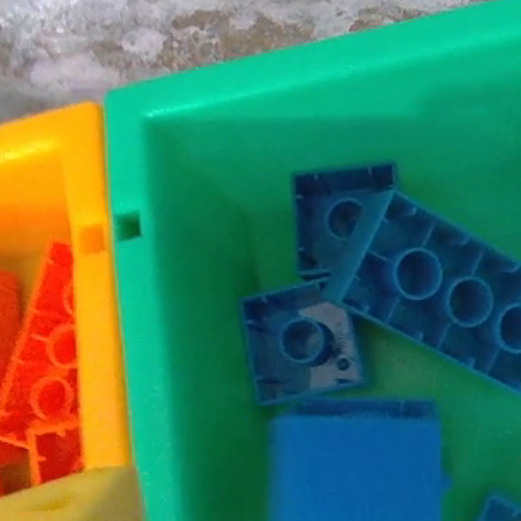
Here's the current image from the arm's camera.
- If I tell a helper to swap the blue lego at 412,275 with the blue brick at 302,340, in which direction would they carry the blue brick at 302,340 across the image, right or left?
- right
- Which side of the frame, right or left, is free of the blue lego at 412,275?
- left
